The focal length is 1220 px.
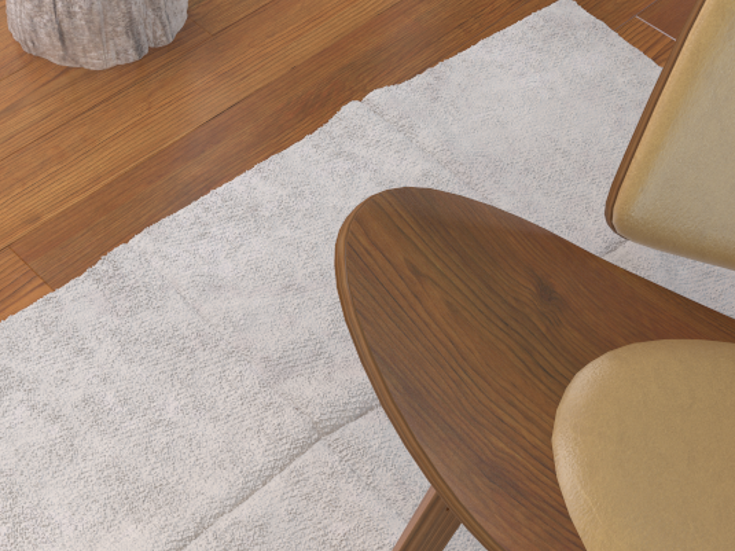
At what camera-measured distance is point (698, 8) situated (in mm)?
1203

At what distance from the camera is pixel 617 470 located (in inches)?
41.3

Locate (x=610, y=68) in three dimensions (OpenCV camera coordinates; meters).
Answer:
(0.38, -0.32, 1.95)

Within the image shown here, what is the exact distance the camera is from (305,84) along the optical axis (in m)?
1.91

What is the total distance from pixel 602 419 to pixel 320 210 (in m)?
0.74

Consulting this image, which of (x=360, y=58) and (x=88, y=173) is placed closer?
(x=88, y=173)

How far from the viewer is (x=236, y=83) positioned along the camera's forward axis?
1.90 metres

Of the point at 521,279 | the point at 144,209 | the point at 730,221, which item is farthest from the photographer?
the point at 144,209

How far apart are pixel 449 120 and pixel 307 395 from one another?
552mm

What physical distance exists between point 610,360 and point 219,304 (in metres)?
0.63

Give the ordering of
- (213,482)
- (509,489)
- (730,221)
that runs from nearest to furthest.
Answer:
1. (509,489)
2. (730,221)
3. (213,482)

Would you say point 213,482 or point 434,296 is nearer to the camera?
point 434,296

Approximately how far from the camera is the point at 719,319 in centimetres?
130

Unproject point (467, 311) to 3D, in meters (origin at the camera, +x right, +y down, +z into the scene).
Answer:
(0.09, 0.03, 1.08)

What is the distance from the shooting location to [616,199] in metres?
1.26

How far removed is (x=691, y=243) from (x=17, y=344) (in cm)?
85

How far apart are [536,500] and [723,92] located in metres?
0.47

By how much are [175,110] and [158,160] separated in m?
0.11

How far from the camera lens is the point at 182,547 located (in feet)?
4.57

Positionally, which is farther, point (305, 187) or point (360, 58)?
point (360, 58)

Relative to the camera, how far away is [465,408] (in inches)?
40.1

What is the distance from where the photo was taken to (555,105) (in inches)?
74.4

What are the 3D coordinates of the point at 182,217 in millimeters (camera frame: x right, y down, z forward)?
(-262, -81, 1721)
